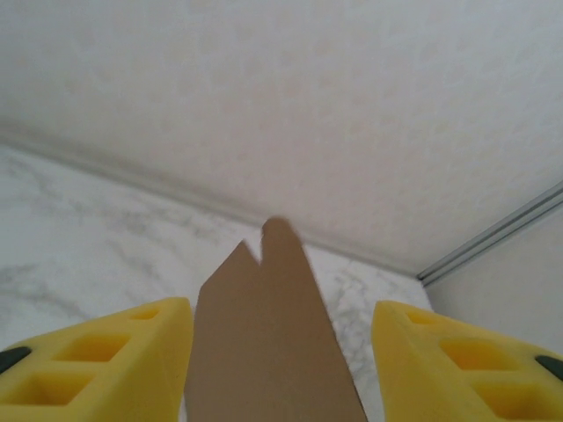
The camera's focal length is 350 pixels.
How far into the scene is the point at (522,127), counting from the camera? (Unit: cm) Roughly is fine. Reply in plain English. About 58 cm from the camera.
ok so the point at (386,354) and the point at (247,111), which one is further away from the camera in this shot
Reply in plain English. I think the point at (247,111).
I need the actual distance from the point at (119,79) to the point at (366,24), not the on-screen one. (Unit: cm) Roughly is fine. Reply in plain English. About 33 cm apart.
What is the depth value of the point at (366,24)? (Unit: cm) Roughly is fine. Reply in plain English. Depth: 43 cm.
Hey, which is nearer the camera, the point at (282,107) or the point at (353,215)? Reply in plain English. The point at (282,107) sits closer.
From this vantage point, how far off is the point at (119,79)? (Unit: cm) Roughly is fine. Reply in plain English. Roughly 45 cm.
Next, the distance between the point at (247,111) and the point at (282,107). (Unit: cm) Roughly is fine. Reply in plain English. My estimate is 5 cm.
